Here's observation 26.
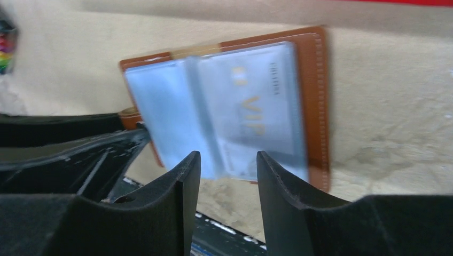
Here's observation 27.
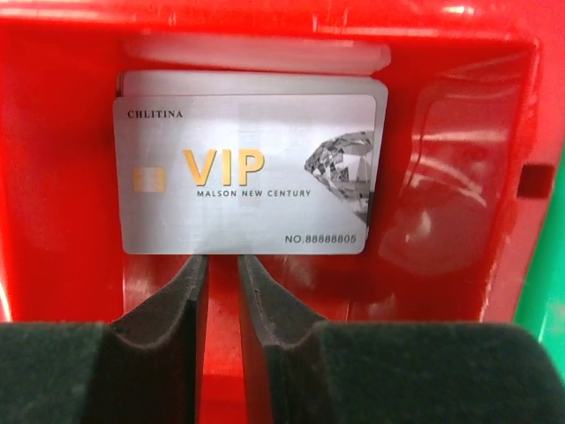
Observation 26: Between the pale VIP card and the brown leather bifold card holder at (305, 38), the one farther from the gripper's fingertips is the brown leather bifold card holder.
